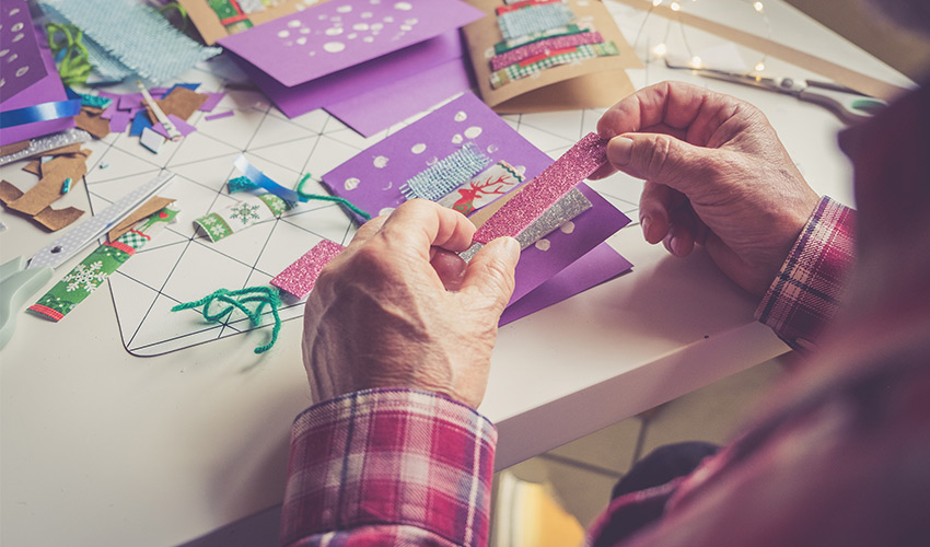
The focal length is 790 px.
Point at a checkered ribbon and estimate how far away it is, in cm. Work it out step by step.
Pixel: (553, 62)
Endpoints: (490, 80), (615, 45)
Apparent span = sqrt((615 - 490)^2 + (80 - 45)^2) = 130 px
Real span ≈ 8.8 cm
Depth = focal length * real span / apparent span = 790 * 8.8 / 130 = 53.5 cm
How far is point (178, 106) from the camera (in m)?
0.537
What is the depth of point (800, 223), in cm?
41.6
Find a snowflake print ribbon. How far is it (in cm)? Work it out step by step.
Pixel: (99, 267)
Endpoints: (37, 314), (175, 207)
Apparent span = sqrt((175 - 37)^2 + (314 - 207)^2) = 175 px
Real span ≈ 9.7 cm
Depth = focal length * real span / apparent span = 790 * 9.7 / 175 = 43.8 cm
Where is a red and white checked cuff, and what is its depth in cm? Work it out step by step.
Pixel: (812, 277)
Endpoints: (785, 340), (843, 206)
Apparent span = sqrt((843 - 785)^2 + (340 - 206)^2) = 146 px
Real span ≈ 7.6 cm
Depth = focal length * real span / apparent span = 790 * 7.6 / 146 = 41.1 cm
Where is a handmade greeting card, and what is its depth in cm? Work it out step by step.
Pixel: (474, 183)
Endpoints: (373, 146), (627, 264)
Apparent span = sqrt((627 - 373)^2 + (264 - 146)^2) = 280 px
Real span ≈ 17.5 cm
Depth = focal length * real span / apparent span = 790 * 17.5 / 280 = 49.4 cm
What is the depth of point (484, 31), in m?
0.578
